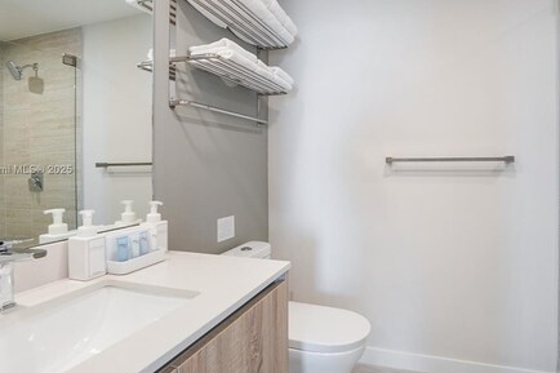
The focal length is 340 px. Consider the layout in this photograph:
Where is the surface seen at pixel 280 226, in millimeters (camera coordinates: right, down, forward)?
(20, 252, 2238)

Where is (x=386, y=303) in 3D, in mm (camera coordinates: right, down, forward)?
(631, 681, 1979)

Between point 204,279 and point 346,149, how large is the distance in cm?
125

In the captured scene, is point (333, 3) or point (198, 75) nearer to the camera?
point (198, 75)

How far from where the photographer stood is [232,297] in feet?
2.98

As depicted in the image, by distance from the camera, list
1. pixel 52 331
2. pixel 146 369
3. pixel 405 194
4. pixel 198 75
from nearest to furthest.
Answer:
pixel 146 369, pixel 52 331, pixel 198 75, pixel 405 194

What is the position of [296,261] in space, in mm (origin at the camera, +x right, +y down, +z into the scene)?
(117, 469, 2209)

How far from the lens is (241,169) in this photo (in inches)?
77.4

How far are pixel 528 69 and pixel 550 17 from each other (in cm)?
28

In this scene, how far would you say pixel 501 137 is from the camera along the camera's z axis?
5.52ft

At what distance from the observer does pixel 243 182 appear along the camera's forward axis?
1983 millimetres

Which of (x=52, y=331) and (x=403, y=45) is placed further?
(x=403, y=45)

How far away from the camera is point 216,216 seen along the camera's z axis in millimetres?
1755

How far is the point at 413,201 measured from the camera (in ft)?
6.17

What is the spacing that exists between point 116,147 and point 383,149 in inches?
52.8

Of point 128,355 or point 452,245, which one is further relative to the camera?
point 452,245

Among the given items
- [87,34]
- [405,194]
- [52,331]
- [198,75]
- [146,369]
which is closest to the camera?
[146,369]

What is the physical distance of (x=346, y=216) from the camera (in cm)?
205

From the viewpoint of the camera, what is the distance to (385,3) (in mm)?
1879

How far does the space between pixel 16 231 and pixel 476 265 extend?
6.35 ft

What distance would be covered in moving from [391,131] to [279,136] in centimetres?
70

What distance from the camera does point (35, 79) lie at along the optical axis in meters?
1.01

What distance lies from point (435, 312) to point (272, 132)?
4.71ft
